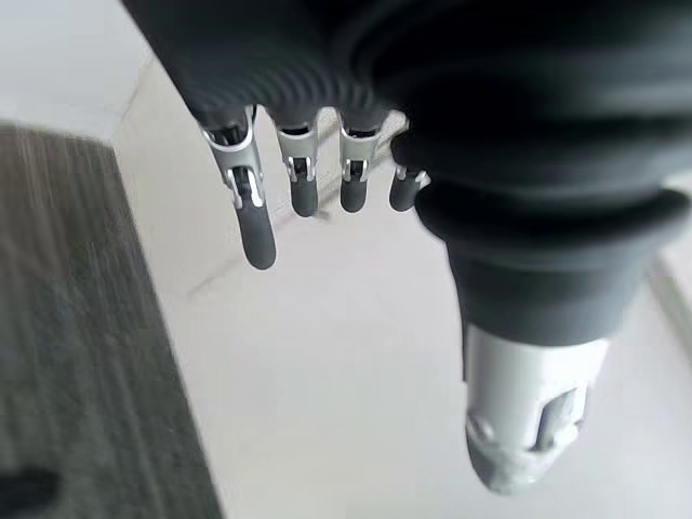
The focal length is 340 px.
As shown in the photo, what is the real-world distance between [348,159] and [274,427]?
0.487m

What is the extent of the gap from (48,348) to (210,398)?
264 mm

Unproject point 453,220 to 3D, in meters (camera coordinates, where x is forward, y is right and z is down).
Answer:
(0.062, 0.019, -0.011)

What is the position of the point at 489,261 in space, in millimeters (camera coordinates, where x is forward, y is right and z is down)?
(60, 25, -3)

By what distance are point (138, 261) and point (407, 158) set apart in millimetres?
777

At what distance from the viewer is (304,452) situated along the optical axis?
0.488m

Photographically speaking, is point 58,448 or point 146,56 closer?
point 58,448

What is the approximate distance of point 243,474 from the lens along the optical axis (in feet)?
1.911

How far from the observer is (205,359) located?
0.627 metres

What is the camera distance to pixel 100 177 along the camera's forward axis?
70.5 cm

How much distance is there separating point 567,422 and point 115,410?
0.690 meters

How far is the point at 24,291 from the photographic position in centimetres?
53.8

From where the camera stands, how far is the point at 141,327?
650 mm

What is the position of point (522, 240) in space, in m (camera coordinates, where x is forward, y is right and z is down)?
(0.055, 0.028, -0.006)

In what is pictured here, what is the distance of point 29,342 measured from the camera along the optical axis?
1.698ft

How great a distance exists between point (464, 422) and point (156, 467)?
1.759ft

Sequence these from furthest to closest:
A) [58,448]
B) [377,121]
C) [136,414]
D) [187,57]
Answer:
[136,414] → [58,448] → [377,121] → [187,57]

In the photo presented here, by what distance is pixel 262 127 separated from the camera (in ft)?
1.597

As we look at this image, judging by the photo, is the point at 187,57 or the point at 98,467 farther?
the point at 98,467

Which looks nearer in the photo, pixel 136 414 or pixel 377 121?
pixel 377 121

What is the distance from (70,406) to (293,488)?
37.1cm

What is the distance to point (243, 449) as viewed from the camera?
1.889 ft

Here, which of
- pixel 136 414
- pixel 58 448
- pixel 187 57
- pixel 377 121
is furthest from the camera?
pixel 136 414
